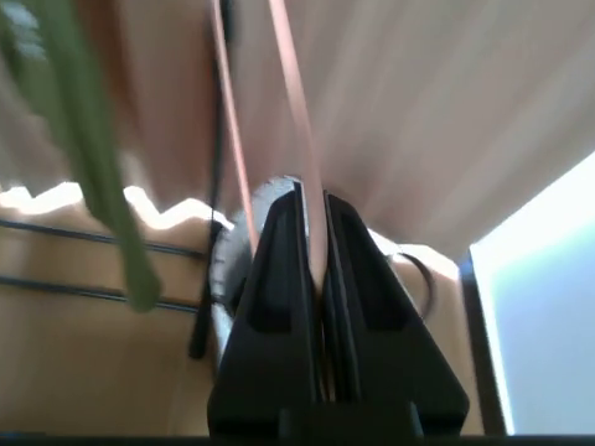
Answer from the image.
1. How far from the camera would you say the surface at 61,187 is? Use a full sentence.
In camera coordinates, the surface at 61,187 has a depth of 109.7 centimetres.
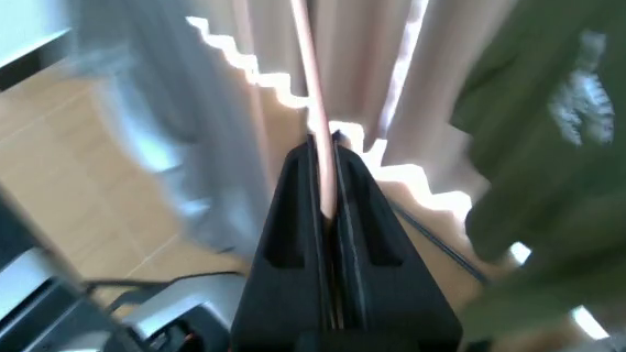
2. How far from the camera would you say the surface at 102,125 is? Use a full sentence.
In camera coordinates, the surface at 102,125 has a depth of 132.6 centimetres.
